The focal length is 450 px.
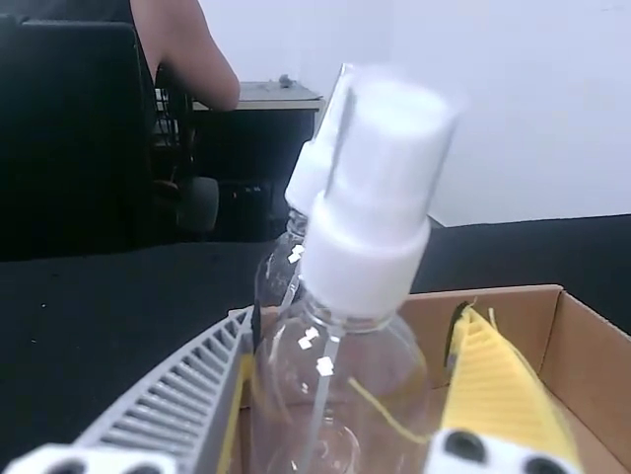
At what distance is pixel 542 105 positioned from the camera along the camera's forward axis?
91.8 cm

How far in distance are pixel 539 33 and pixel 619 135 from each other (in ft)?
0.931

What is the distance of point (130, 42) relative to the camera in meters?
0.453

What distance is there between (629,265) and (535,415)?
0.355 meters

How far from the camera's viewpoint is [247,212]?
5.546 feet

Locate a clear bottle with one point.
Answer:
(335, 386)

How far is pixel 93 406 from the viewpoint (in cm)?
21.0

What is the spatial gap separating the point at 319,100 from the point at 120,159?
1248mm

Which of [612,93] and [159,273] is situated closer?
[159,273]

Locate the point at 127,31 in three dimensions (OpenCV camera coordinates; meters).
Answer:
(-0.175, -0.198, 0.447)

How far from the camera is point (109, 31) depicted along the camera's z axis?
440mm

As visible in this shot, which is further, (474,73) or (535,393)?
(474,73)

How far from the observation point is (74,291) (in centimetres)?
29.7

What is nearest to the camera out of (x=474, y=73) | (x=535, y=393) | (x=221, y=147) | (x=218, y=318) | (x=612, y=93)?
(x=535, y=393)

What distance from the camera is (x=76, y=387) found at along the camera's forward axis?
22.0cm

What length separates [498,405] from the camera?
0.088 metres

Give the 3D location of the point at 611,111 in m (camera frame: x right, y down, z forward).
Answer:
(0.532, -0.207, 0.776)

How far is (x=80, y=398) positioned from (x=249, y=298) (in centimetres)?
11.5
